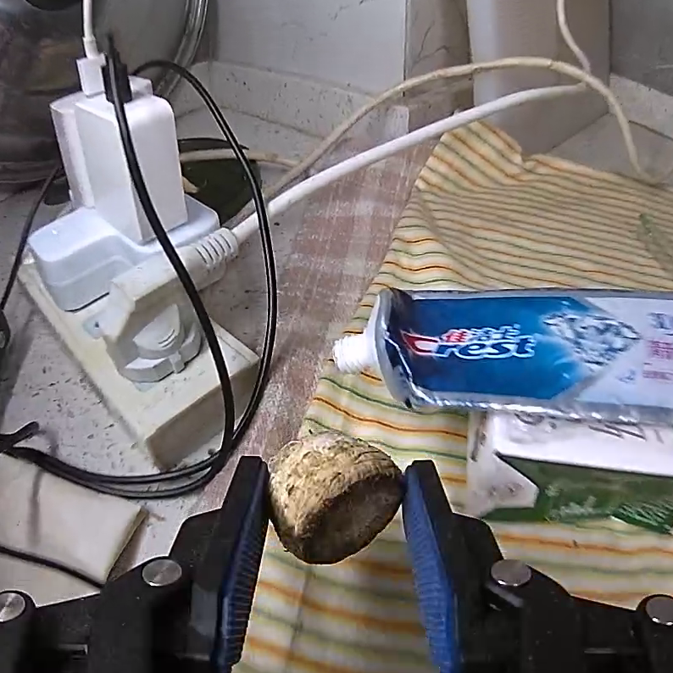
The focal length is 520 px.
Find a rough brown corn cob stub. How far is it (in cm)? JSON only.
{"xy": [336, 498], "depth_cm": 10.3}
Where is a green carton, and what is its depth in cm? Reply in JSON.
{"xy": [628, 477], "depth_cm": 13.1}
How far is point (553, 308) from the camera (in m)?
0.162
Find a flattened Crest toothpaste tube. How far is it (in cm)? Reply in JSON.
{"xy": [577, 354], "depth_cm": 14.7}
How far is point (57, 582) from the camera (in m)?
0.148
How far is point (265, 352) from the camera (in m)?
0.198
